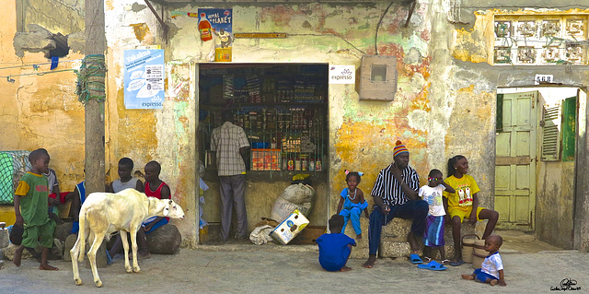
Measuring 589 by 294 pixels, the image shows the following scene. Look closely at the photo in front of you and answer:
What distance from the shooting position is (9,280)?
189 inches

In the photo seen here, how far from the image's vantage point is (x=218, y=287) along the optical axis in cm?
466

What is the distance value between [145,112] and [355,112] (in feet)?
9.70

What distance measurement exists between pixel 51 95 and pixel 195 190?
263cm

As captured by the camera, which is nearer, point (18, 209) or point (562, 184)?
point (18, 209)

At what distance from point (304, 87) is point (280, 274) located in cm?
367

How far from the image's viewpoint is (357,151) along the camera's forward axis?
6.36m

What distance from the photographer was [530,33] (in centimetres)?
628

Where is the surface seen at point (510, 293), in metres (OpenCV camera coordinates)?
(2.13, 1.44, 4.50)

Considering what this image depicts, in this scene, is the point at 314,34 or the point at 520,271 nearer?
the point at 520,271

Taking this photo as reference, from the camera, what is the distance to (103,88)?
17.4 feet

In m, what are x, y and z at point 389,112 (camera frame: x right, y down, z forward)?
(1.33, -0.47, 6.36)

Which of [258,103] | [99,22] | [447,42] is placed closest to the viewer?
[99,22]

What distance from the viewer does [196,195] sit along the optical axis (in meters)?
6.50

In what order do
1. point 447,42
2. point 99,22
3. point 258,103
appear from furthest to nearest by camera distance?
point 258,103
point 447,42
point 99,22

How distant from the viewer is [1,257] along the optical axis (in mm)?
5707

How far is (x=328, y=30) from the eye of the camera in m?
6.35

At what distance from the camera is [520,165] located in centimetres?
849

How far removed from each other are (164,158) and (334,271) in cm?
289

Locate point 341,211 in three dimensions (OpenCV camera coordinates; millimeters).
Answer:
(616, 837, 5941)

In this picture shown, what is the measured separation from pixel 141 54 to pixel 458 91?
4457 mm

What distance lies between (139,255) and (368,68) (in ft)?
12.7

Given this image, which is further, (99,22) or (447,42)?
(447,42)
